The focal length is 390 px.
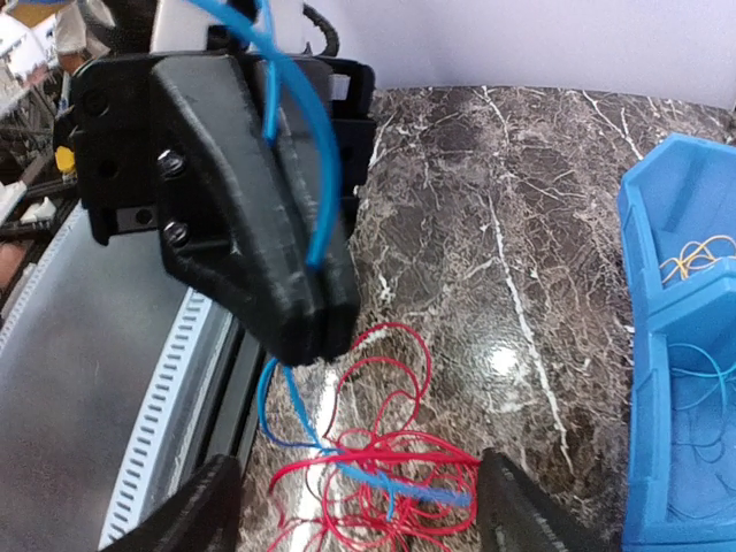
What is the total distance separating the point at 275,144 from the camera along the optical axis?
0.075 meters

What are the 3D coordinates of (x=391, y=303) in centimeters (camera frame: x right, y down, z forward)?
(3.0, 2.3, 34.3)

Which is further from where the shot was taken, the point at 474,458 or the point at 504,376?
the point at 504,376

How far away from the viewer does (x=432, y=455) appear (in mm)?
258

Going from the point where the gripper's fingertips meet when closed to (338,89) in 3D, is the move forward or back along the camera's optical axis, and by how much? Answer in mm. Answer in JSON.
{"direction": "forward", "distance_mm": 35}

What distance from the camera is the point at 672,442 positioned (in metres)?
0.212

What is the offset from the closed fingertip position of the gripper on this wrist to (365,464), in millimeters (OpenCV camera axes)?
(5, 83, 170)

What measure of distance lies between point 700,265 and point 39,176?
362.3 cm

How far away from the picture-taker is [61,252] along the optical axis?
51.0 centimetres

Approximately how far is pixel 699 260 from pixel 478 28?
0.455 m

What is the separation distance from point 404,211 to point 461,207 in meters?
0.060

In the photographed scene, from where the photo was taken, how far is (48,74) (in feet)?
7.484

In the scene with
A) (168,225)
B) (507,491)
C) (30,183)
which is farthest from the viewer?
(30,183)

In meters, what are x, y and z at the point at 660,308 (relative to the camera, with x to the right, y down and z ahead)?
(0.207, 0.022, 0.214)

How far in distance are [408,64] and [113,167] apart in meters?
0.601

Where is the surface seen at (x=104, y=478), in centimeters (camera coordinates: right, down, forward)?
(-23.6, 18.8, 28.1)

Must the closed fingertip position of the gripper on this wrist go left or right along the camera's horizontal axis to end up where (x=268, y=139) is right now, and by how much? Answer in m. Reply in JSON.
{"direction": "left", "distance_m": 0.018}

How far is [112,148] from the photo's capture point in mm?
97

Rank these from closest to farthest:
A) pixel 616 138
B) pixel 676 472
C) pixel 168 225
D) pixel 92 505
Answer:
pixel 168 225 < pixel 676 472 < pixel 92 505 < pixel 616 138

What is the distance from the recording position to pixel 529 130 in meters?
0.456

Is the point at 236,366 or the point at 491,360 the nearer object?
the point at 491,360

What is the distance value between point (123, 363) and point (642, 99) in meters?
0.797

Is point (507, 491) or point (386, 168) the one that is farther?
point (386, 168)

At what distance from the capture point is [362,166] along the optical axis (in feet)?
0.471

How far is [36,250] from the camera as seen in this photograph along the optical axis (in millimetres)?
545

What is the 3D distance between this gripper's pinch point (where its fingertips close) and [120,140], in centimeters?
11.5

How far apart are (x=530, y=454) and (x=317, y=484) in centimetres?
15.5
